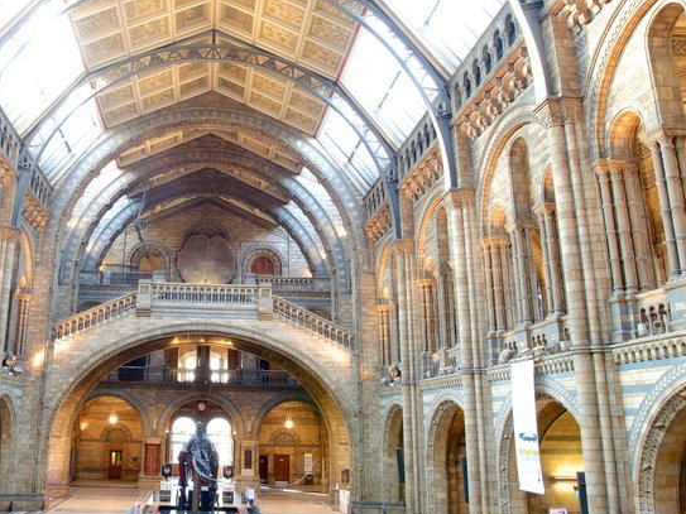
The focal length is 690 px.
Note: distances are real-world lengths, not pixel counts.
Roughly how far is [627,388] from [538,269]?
12.3m

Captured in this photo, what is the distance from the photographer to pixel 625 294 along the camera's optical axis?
13.3m

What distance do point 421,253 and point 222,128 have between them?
446 inches

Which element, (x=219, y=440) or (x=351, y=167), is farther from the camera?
(x=219, y=440)

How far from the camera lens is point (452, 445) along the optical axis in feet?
75.4

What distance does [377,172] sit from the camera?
28.7 metres

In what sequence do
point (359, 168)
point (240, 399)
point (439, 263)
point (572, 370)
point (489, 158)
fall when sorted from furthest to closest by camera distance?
point (240, 399)
point (359, 168)
point (439, 263)
point (489, 158)
point (572, 370)

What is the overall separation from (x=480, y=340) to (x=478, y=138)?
17.7ft

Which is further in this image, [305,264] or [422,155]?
[305,264]

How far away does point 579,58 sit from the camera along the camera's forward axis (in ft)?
48.4

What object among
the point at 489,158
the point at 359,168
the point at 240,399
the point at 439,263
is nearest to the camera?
the point at 489,158

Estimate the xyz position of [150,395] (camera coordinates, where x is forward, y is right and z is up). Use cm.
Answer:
(3830, -1095, -796)

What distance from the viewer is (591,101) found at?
14179 mm

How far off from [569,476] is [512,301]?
4288mm

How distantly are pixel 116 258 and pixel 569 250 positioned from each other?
33.5 meters

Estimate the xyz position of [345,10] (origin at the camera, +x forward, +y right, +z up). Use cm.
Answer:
(2002, 3, 711)

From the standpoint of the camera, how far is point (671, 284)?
1218cm

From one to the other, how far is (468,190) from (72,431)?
2449 centimetres

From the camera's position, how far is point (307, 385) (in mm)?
31712

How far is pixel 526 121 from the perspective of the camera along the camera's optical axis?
656 inches

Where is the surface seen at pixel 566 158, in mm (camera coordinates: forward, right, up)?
(14406, 4269, 1942)

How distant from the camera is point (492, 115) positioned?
18288 mm

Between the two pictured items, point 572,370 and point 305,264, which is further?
point 305,264
